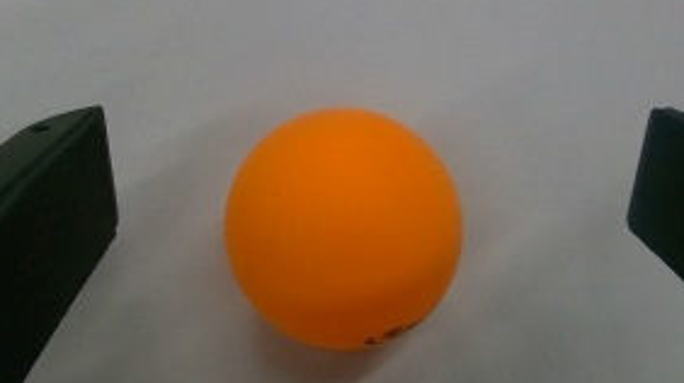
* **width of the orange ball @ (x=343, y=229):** 38 mm
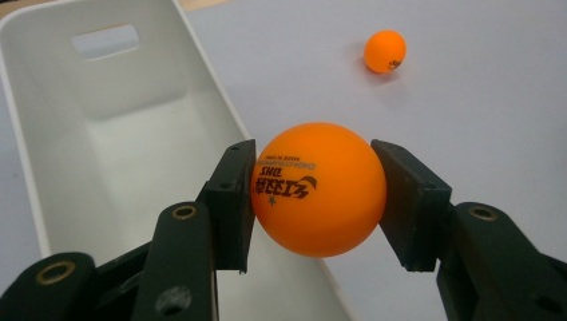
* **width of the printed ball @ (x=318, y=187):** 41 mm
